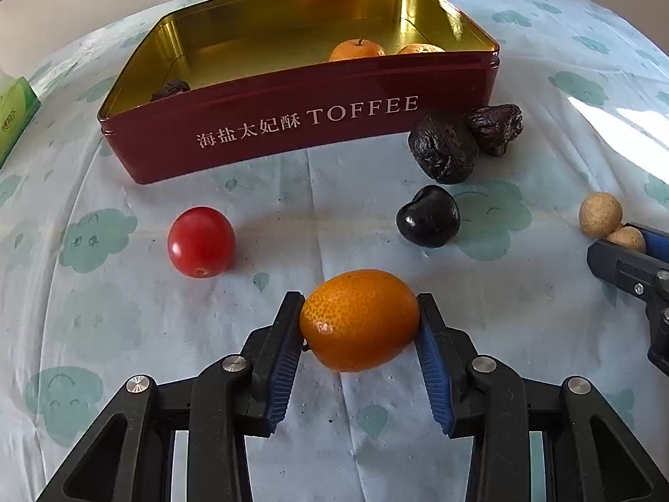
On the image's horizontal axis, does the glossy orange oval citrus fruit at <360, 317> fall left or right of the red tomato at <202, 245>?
right
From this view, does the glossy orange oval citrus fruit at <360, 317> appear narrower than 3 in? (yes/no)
Yes
